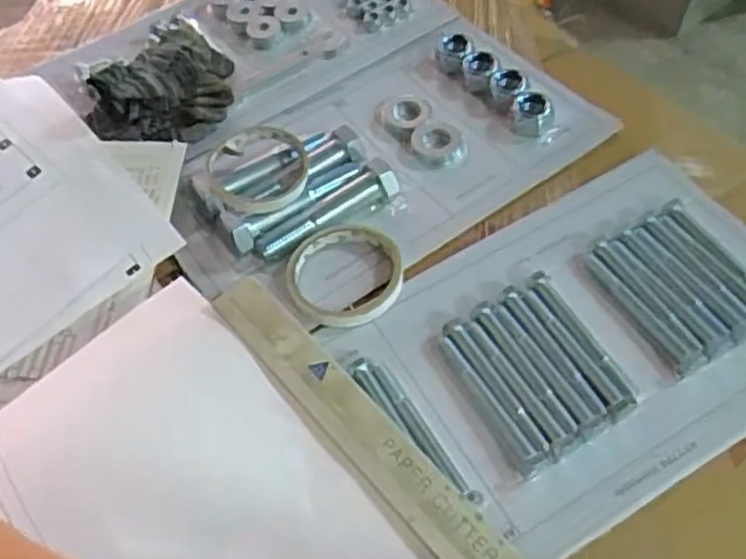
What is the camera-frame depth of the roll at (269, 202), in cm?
58.3
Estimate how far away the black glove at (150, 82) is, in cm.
64.0
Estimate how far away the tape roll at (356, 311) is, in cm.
54.5
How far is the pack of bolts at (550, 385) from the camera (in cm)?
49.2
